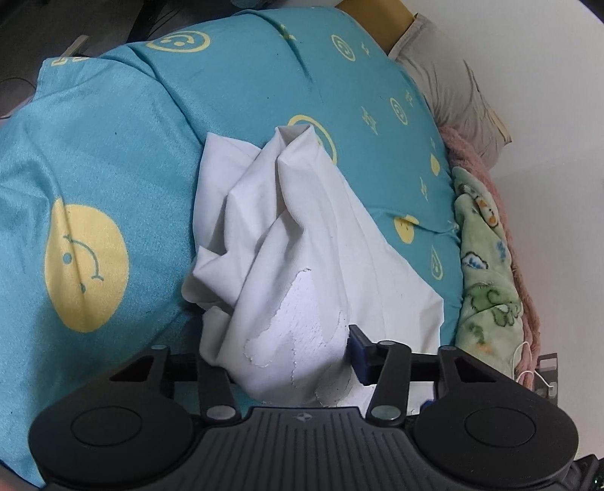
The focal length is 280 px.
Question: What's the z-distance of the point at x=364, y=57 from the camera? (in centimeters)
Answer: 53.6 centimeters from the camera.

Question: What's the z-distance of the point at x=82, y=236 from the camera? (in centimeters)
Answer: 11.7 centimeters from the camera.

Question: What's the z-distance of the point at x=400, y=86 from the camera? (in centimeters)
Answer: 66.2 centimeters from the camera.

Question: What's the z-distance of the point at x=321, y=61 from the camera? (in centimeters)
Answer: 36.7 centimeters from the camera.

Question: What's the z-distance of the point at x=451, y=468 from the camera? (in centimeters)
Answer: 3.9 centimeters from the camera.

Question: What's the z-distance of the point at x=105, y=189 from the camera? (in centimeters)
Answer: 13.1 centimeters from the camera.

